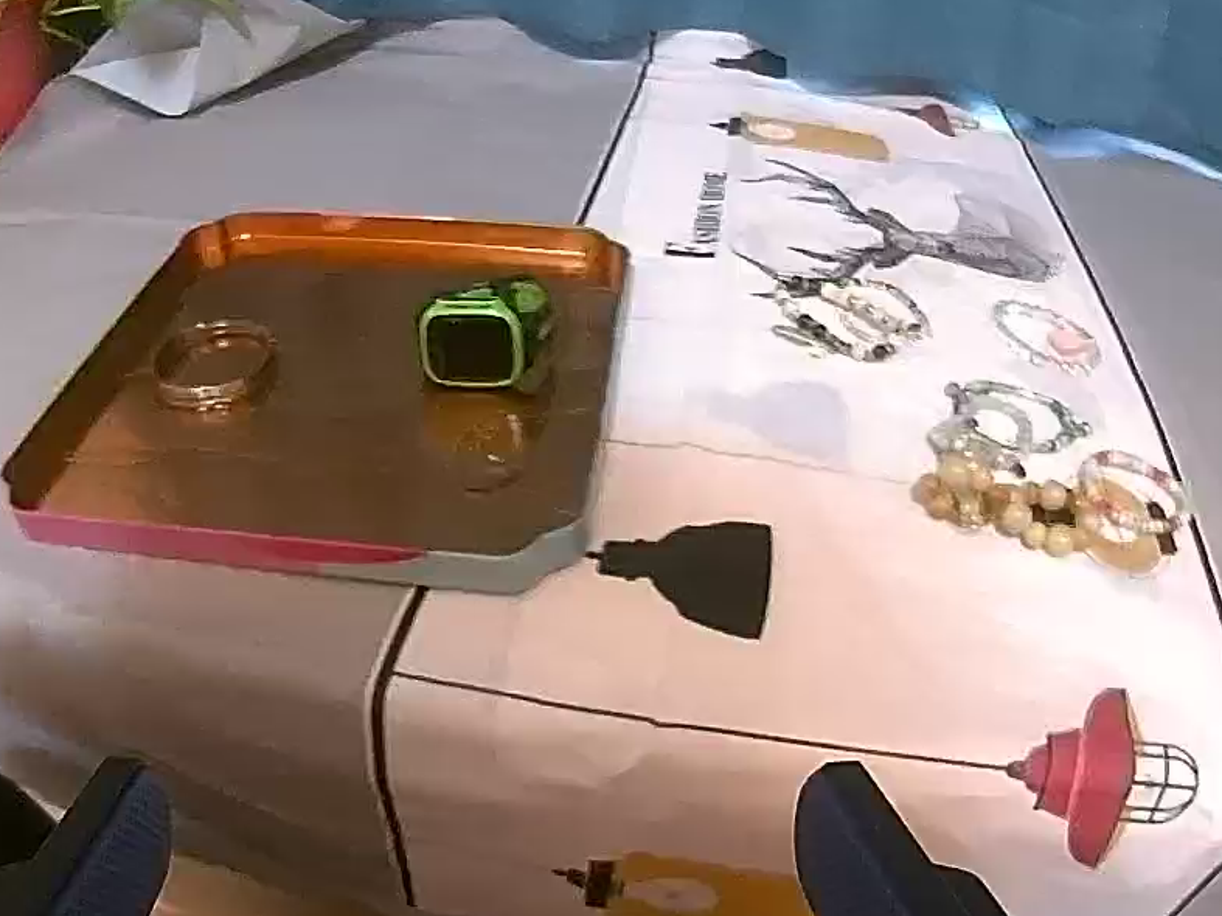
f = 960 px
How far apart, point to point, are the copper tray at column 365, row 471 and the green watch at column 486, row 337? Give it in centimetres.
7.9 centimetres
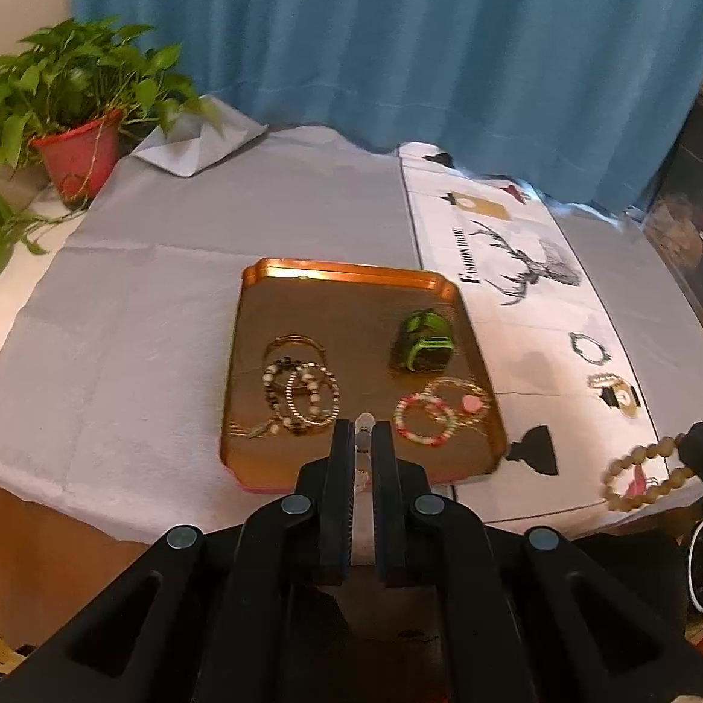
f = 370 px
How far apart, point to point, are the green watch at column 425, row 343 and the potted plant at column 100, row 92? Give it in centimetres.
57.6 centimetres
